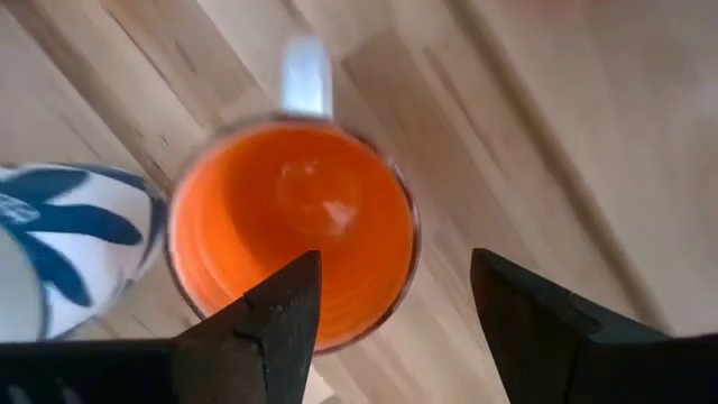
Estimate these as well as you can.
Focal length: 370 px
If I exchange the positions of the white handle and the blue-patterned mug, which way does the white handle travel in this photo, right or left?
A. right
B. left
B

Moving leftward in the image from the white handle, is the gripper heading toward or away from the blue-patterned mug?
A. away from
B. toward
B

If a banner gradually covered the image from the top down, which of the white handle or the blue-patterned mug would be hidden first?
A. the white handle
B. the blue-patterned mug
A

